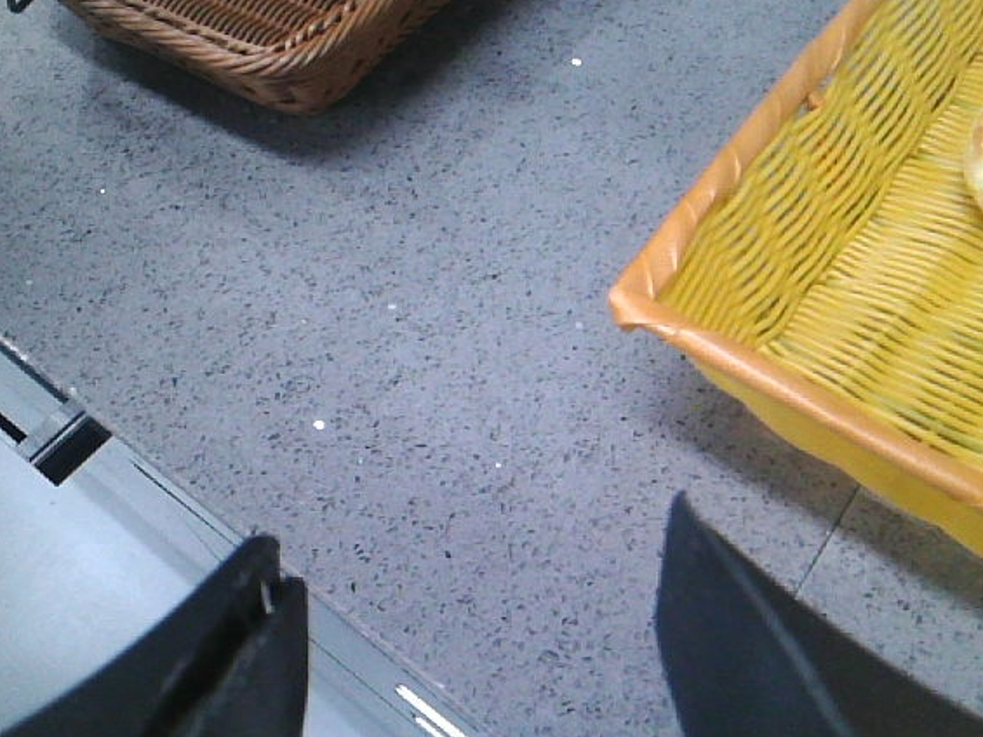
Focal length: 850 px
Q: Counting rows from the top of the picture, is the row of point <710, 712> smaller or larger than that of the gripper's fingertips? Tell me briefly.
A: The row number is larger for point <710, 712>.
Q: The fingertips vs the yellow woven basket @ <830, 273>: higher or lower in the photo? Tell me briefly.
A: In the photo, the fingertips appear lower than the yellow woven basket @ <830, 273>.
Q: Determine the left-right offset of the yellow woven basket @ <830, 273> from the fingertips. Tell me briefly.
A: Something like 14.3 cm to the right.
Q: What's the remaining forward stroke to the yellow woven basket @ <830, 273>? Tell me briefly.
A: 23.5 cm forward.
